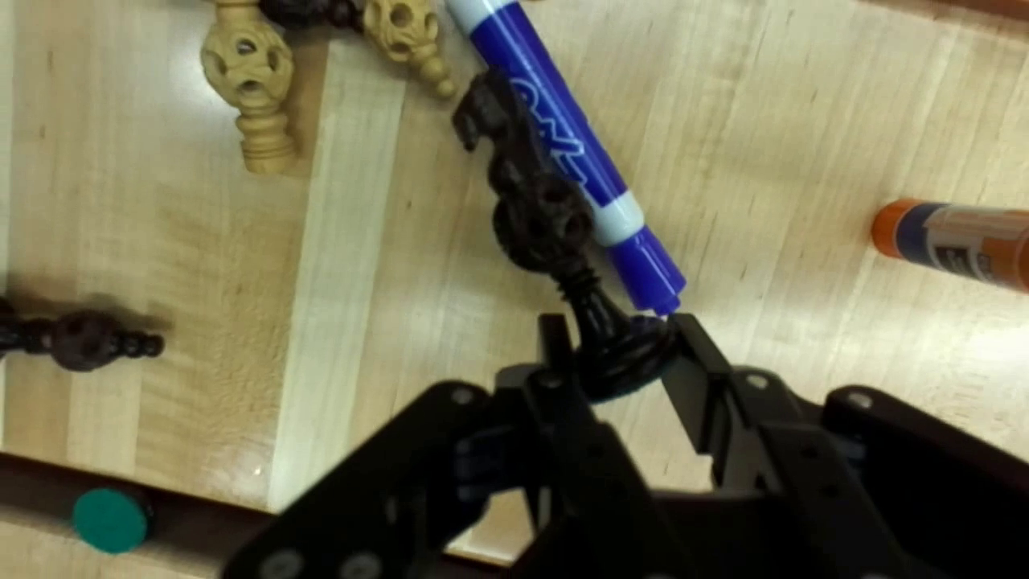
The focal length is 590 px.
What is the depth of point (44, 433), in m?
0.222
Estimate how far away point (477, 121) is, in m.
0.157
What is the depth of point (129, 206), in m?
0.202
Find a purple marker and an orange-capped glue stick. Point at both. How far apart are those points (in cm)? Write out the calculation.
Purple marker: at (591, 157), depth ≈ 17.2 cm
Orange-capped glue stick: at (965, 242), depth ≈ 15.1 cm
Offset in the image plane ≈ 9.7 cm
Depth offset = 17.2 - 15.1 = 2.1 cm
Distance = sqrt(offset in the image plane^2 + depth offset^2) = sqrt(9.7^2 + 2.1^2) = 9.9 cm
